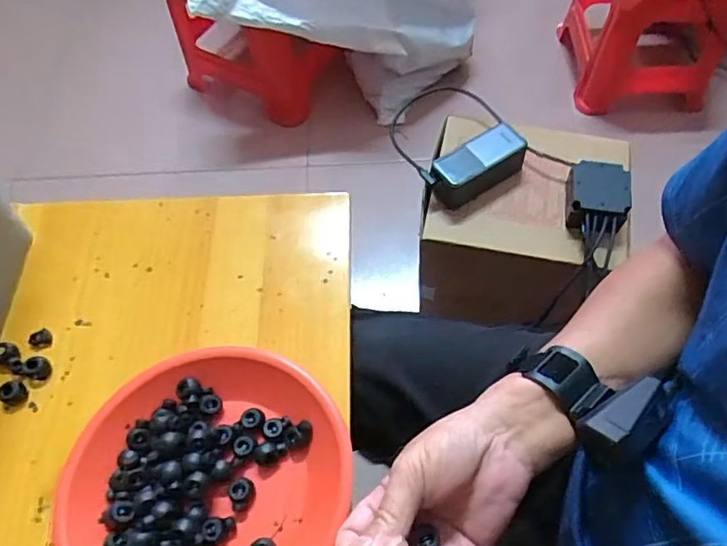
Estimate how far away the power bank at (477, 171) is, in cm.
75.2
